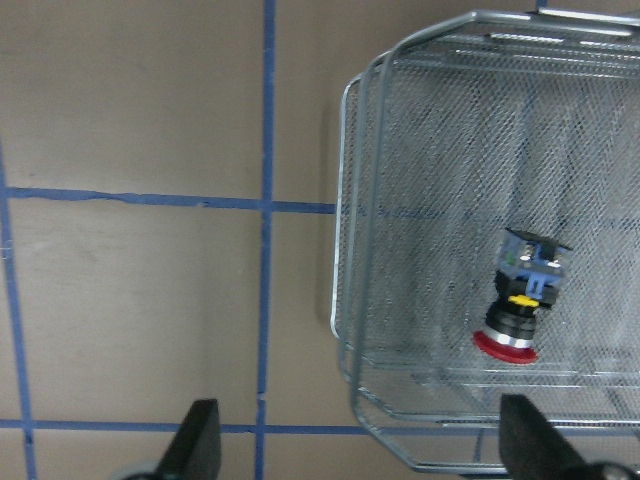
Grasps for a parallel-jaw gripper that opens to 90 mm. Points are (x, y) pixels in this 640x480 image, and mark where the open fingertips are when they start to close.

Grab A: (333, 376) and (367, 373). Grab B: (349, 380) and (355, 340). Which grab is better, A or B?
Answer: A

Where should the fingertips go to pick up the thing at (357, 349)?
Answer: [[335, 354], [369, 355]]

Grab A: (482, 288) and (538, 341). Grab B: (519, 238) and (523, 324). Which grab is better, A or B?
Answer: A

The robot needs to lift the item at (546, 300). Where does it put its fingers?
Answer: [[483, 272], [556, 311]]

